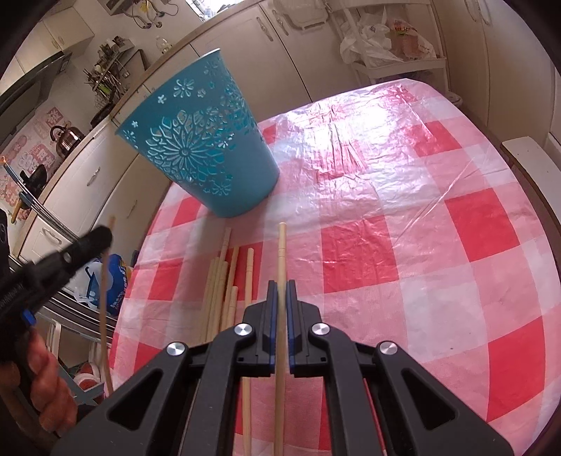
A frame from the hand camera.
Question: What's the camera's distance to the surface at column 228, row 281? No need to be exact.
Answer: 20 centimeters

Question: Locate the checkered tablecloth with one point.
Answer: column 403, row 246

